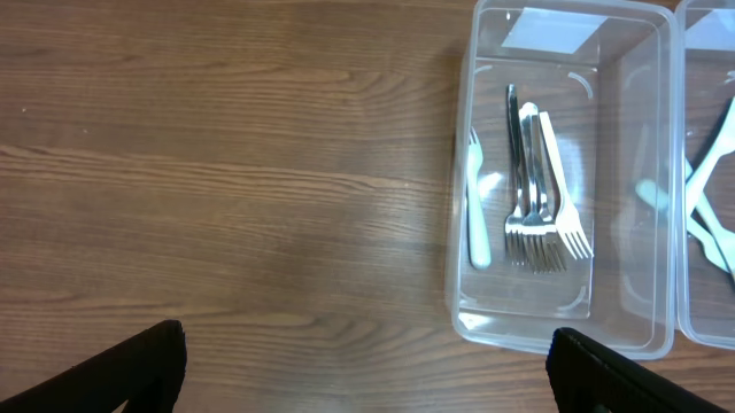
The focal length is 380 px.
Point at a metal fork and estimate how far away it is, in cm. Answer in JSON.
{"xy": [536, 228], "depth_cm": 40.7}
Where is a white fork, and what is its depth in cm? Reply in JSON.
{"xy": [478, 230], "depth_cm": 40.5}
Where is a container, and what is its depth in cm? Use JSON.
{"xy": [586, 53], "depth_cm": 40.9}
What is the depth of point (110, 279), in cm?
41.5
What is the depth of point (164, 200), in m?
0.42
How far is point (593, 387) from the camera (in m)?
0.08
